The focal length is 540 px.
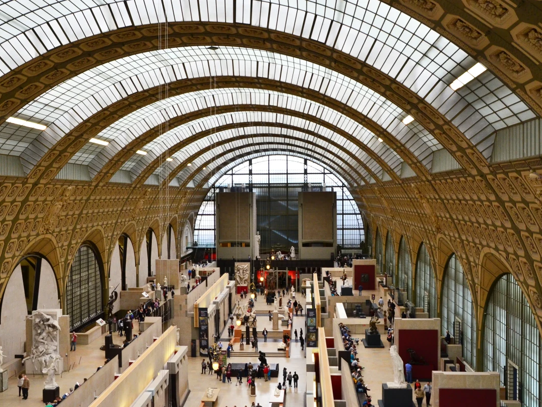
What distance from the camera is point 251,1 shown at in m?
18.7

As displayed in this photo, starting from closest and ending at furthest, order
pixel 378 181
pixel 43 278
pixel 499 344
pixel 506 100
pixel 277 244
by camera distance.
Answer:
pixel 506 100 → pixel 499 344 → pixel 43 278 → pixel 378 181 → pixel 277 244

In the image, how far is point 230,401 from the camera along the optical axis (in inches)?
1245

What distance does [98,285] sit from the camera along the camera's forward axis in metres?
45.7

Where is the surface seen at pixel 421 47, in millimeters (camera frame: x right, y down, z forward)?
(5003, -5165, 17952)

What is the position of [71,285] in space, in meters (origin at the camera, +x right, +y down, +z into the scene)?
(-15.10, 6.22, 40.80)

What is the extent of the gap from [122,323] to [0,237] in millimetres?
11198

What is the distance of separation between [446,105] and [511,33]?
772cm

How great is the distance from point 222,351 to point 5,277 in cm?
1504

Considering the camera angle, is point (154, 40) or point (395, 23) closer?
point (395, 23)

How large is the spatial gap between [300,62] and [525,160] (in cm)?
1346

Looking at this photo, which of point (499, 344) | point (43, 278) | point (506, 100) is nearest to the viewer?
point (506, 100)

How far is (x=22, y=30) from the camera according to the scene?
756 inches

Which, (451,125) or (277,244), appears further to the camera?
(277,244)

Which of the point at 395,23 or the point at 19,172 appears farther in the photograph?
the point at 19,172

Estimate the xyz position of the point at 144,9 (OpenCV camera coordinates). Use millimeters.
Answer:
(-4570, -6973, 19381)

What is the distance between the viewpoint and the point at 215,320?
44992 mm

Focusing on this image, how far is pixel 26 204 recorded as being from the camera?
1171 inches

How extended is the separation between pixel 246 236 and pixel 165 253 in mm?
10797

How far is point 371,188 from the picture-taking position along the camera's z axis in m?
49.6

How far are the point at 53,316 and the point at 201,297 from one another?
15200 millimetres

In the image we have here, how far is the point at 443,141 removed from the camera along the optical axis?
69.5ft

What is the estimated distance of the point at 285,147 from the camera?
69.1 m
